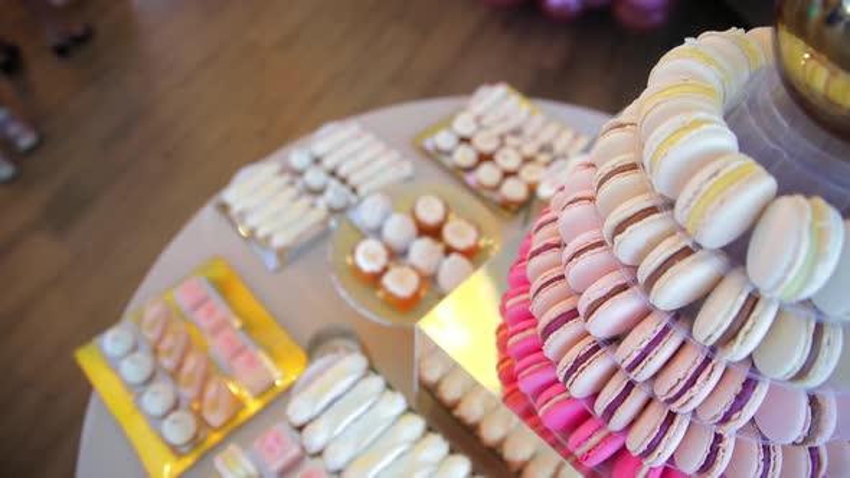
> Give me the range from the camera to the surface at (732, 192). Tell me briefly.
44.2cm from the camera.
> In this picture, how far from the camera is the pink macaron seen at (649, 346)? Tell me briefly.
I'd say 49.2cm.
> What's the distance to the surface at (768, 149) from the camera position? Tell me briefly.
About 48.8cm.
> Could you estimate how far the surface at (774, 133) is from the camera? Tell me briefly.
About 49.0cm from the camera.
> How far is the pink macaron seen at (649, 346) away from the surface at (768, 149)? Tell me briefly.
Best guess: 13.1cm.
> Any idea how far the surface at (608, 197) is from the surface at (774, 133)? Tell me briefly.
I get 9.9cm.
